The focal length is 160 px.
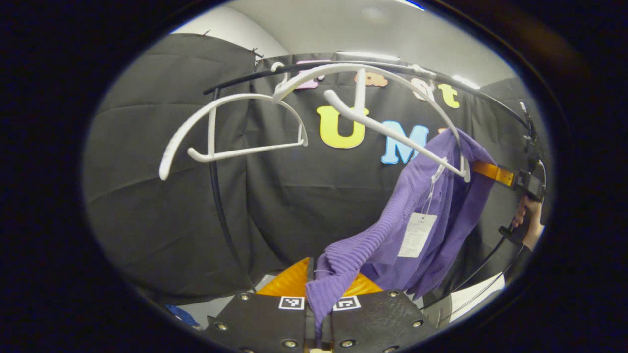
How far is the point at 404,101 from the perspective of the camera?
2.783 ft

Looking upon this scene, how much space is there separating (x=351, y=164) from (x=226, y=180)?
79.5 centimetres

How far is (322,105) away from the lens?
96.3cm

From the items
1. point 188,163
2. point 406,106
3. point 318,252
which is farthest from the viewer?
point 318,252

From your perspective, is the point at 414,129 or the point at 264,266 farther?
the point at 264,266

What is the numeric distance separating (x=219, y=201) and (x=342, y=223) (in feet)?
2.751

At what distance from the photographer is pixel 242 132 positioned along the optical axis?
3.101ft

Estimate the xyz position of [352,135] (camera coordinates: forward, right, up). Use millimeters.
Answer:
(968, 247, 297)

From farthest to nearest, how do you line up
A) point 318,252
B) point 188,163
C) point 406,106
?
point 318,252
point 406,106
point 188,163

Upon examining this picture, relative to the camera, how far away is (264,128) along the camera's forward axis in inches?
38.38

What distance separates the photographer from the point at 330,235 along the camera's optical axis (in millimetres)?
1046

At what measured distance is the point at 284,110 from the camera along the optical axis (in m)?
0.973

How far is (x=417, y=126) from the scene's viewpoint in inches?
33.76

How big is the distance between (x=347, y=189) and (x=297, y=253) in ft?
2.309

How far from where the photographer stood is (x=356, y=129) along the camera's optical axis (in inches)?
37.75

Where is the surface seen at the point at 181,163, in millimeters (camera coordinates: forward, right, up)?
(586, -671, 78)

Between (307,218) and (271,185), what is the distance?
0.350 meters

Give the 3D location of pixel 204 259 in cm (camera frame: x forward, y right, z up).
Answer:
(68.4, -68.8, -59.0)

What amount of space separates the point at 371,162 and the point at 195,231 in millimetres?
1185

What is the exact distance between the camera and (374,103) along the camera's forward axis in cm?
90.7

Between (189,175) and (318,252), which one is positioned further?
(318,252)

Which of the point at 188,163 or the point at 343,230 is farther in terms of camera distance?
the point at 343,230

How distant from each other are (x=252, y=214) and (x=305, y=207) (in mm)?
415
